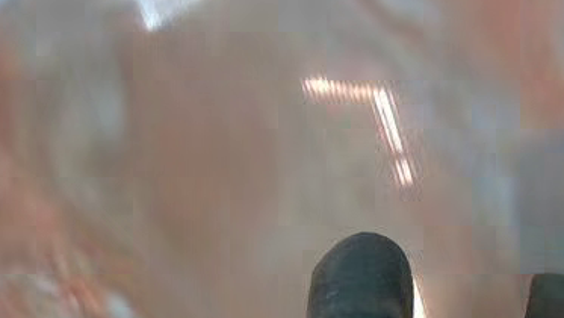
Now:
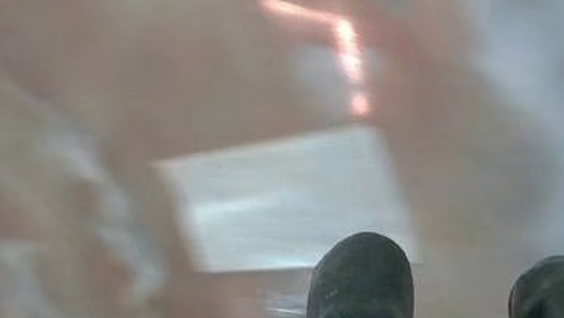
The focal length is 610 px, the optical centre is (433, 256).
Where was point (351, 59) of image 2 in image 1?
out of view
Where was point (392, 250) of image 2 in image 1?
on the gripper
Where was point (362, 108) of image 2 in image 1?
out of view
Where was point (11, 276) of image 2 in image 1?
out of view
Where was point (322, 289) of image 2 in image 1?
on the gripper
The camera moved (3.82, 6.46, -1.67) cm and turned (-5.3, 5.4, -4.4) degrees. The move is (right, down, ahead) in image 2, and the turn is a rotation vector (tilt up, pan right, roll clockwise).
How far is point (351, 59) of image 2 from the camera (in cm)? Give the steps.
Same point in image 1: out of view, so can't triangulate
Depth ≈ 14.5 cm
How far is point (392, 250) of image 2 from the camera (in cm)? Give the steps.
Same point in image 1: it moves with the camera, so can't triangulate
Depth ≈ 11.0 cm
